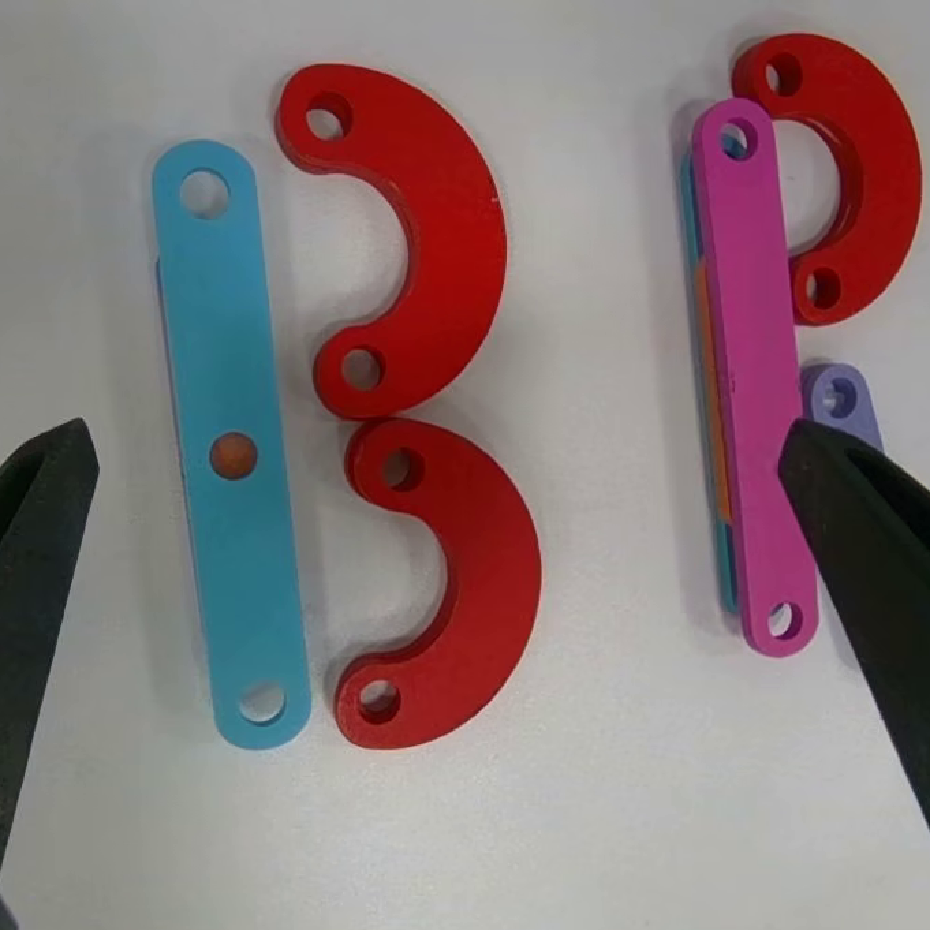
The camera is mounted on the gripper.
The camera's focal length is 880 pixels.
How far does the camera sit from the red hook near (x=400, y=145), in cm?
about 18.2 centimeters
depth from camera for the pink bar near (x=734, y=182)
[cm]
about 19.9 centimeters
Tell me the actual length of the pink bar near (x=734, y=182). [cm]
about 13.0 centimeters
